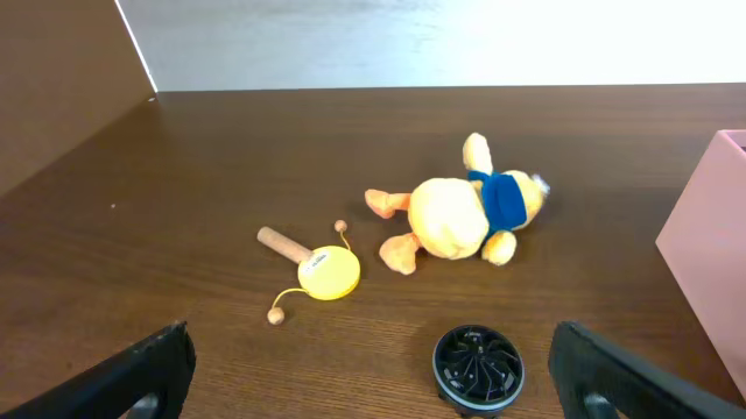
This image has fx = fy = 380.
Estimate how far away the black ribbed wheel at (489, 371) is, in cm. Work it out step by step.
True size ~ 5.1 cm
Opposite edges: (434, 371), (523, 371)
Apparent size = 523 - 434 = 89 px
Depth = focal length * true size / apparent size = 380 * 5.1 / 89 = 21.8 cm
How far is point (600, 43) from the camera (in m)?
0.519
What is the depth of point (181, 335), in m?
0.091
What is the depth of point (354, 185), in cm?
41.1
